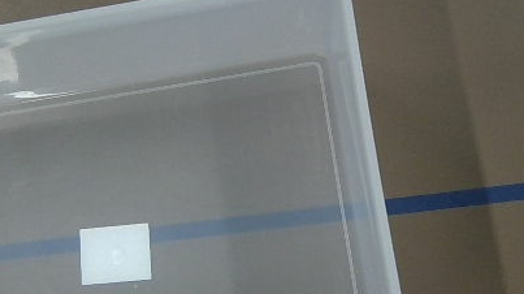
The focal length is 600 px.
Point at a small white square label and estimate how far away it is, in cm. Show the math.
Location: (113, 251)
Edge pixels: (80, 257), (149, 251)
Span in pixels = √((149 − 80)² + (257 − 251)²) = 69 px
Real span ≈ 4.5 cm
Depth = focal length × real span ÷ span in pixels = 600 × 4.5 ÷ 69 = 39.1 cm
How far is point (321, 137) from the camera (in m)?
0.381
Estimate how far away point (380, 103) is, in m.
0.381
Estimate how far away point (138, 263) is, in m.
0.380
